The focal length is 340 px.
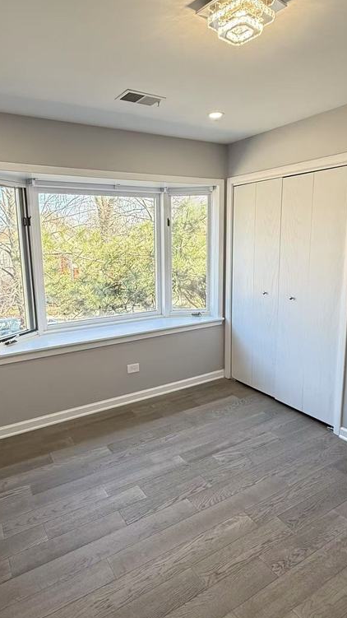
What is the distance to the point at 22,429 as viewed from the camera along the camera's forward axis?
9.10 feet

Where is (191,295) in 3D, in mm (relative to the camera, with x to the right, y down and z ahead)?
(186, -155, 3805)

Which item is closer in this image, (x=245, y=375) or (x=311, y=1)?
(x=311, y=1)

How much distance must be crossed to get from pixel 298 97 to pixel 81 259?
213 centimetres

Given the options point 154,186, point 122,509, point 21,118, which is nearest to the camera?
point 122,509

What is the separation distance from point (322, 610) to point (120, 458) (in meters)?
1.39

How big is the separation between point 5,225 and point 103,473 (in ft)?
6.68

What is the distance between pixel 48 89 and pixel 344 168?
210 cm

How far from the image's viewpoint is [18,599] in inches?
59.7

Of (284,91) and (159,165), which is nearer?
(284,91)

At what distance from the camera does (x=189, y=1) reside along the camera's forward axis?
130cm

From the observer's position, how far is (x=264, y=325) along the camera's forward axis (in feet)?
11.0

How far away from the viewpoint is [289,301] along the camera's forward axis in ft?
10.1

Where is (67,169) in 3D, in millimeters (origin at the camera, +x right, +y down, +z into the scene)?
(-845, -1111, 2636)

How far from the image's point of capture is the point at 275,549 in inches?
71.2

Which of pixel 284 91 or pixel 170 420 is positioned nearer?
pixel 284 91

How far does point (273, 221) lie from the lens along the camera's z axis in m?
3.08

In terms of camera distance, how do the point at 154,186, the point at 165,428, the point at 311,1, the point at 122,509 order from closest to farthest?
the point at 311,1 → the point at 122,509 → the point at 165,428 → the point at 154,186

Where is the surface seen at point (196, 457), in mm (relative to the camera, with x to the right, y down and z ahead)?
(159, 1049, 2507)

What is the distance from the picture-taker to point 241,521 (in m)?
1.97

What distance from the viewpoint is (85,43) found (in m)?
1.55

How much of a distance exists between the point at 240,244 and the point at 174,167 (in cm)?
99

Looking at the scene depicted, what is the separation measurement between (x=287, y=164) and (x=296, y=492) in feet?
8.00
